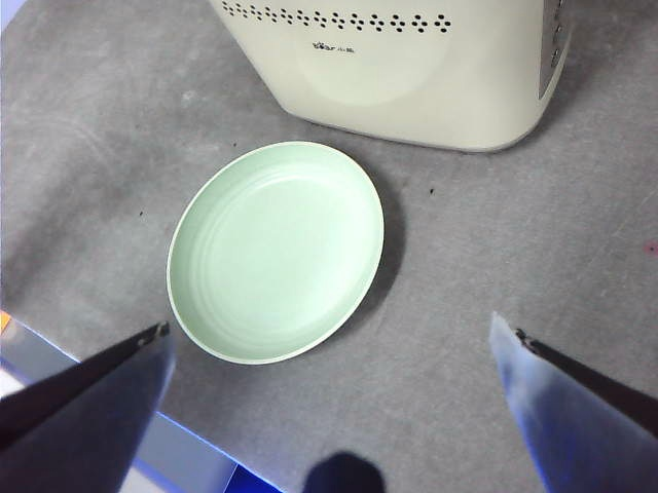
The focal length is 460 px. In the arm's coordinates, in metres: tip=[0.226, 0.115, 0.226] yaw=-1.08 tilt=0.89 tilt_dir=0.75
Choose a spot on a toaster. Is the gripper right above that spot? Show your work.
Toaster: pixel (453, 74)
Going straight down, the gripper lands at: (429, 425)
Gap right in the image ≈ 0.046 m
Gap up in the image ≈ 0.194 m
Image right, in the arm's axes = (cos(yaw), sin(yaw)) = (cos(-1.08), sin(-1.08)) = (0.471, -0.882)
Image up, in the arm's axes = (-sin(yaw), cos(yaw)) = (0.882, 0.471)
Move = gap right · image right + gap up · image up = 0.046 · (0.471, -0.882) + 0.194 · (0.882, 0.471) = (0.193, 0.051) m
Target = tip + move = (0.226, 0.115) + (0.193, 0.051) = (0.419, 0.166) m
Length of the move = √(0.193² + 0.051²) = 0.200 m
Lined up (within 0.02 m)? 0.200 ≥ 0.02, so no
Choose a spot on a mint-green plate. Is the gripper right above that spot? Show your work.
Mint-green plate: pixel (275, 251)
Going straight down, the gripper lands at: (429, 425)
Gap right in the image ≈ -0.121 m
Gap up in the image ≈ 0.145 m
Image right, in the arm's axes = (cos(yaw), sin(yaw)) = (cos(-1.08), sin(-1.08)) = (0.471, -0.882)
Image up, in the arm's axes = (-sin(yaw), cos(yaw)) = (0.882, 0.471)
Move = gap right · image right + gap up · image up = -0.121 · (0.471, -0.882) + 0.145 · (0.882, 0.471) = (0.071, 0.175) m
Target = tip + move = (0.226, 0.115) + (0.071, 0.175) = (0.297, 0.290) m
Length of the move = √(0.071² + 0.175²) = 0.189 m
Lined up (within 0.02 m)? 0.189 ≥ 0.02, so no
